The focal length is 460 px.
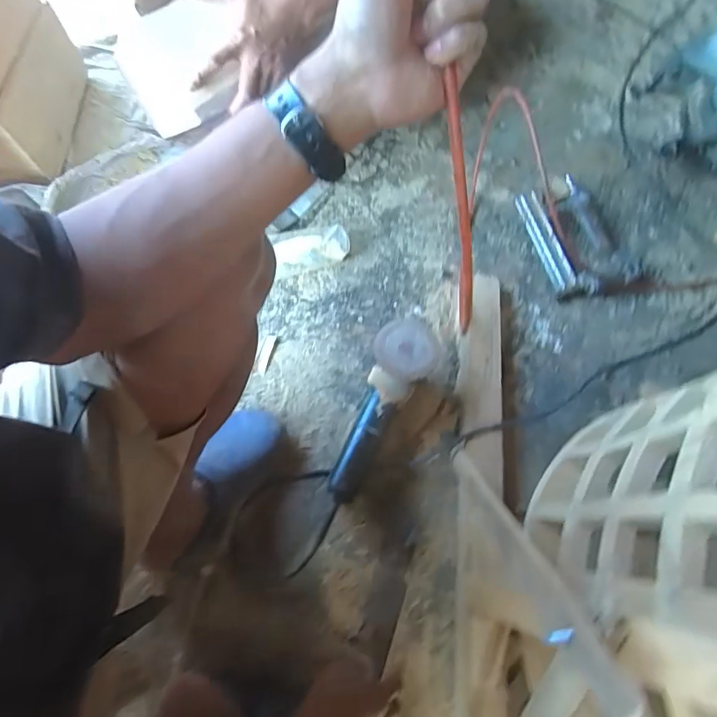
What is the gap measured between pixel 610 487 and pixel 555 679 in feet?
0.650

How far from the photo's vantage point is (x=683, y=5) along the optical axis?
108.9cm

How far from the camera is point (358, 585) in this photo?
66.8 centimetres

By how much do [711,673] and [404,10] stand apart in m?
0.416

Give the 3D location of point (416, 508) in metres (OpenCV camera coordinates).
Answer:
(0.088, 0.229, 0.704)

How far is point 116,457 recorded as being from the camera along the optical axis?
388mm

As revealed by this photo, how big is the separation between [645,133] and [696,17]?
0.353 metres

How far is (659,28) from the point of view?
1053 millimetres

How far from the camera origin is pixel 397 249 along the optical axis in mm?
860

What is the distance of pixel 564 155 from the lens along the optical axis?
3.067 ft

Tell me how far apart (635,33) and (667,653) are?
130.6 cm

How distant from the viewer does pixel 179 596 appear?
642 mm

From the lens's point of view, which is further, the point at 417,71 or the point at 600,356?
the point at 600,356

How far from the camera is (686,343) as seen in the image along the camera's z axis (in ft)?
2.693

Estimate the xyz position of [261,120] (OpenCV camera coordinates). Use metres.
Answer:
(-0.060, -0.146, 0.283)

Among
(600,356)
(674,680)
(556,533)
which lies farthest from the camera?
(600,356)

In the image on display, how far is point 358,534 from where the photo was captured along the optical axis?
2.266 ft

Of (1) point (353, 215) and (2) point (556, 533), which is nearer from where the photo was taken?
(2) point (556, 533)

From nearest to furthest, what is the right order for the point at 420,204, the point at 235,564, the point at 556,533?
1. the point at 556,533
2. the point at 235,564
3. the point at 420,204

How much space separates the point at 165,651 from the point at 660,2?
65.18 inches

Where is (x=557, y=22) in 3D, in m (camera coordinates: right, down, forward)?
(0.475, -0.800, 1.099)

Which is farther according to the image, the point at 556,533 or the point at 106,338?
the point at 556,533

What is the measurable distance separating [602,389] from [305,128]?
0.705 meters
